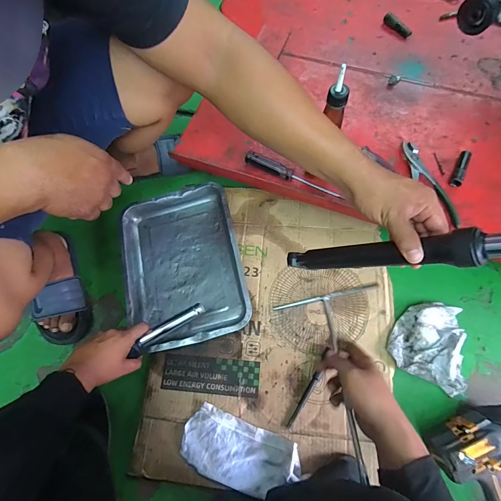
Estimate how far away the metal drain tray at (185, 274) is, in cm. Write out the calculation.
Opposite edges: (161, 196), (197, 343)
Real span ≈ 34.4 cm
Span in pixels = √((197 − 161)² + (343 − 196)²) = 151 px
Focal length ≈ 300 px
Distance from the camera = focal length × real span / span in pixels = 300 × 34.4 / 151 = 68.3 cm
